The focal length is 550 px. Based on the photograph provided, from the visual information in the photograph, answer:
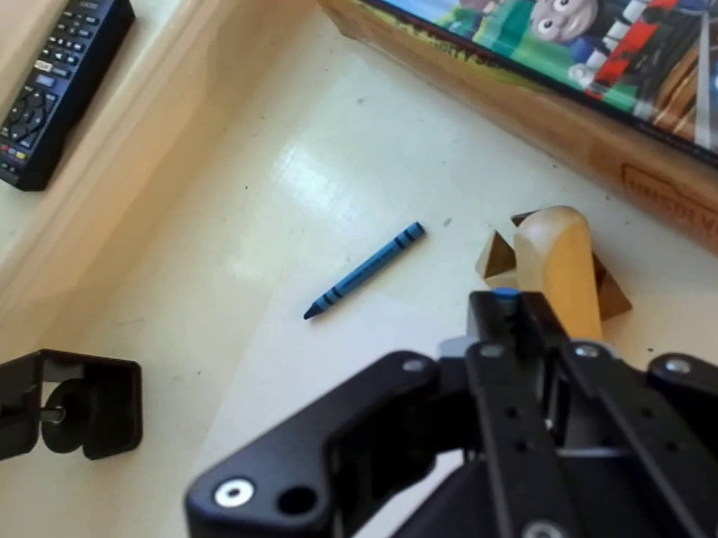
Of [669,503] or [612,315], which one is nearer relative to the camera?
[669,503]

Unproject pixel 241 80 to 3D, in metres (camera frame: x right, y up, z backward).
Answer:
(-0.083, 0.136, -0.404)

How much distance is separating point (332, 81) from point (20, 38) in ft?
0.648

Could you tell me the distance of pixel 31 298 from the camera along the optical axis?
1.306 feet

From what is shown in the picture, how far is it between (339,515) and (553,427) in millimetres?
61

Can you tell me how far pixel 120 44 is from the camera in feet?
1.149

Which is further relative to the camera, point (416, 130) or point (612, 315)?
point (416, 130)

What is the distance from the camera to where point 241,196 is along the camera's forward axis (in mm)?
375

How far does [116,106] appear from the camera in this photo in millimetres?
349

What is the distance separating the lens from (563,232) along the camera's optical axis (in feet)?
0.724

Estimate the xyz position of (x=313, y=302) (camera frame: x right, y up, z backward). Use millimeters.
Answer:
(-25, -19, -315)

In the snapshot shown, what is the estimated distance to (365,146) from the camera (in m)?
0.337

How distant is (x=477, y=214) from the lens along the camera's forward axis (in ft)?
0.949

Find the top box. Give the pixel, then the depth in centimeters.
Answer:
[641,64], 20.4 centimeters

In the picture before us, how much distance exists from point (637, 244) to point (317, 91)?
22.5cm

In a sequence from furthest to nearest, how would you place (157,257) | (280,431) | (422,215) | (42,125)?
(157,257) → (42,125) → (422,215) → (280,431)

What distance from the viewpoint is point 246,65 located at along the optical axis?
40.6cm

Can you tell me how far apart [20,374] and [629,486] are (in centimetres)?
32.3
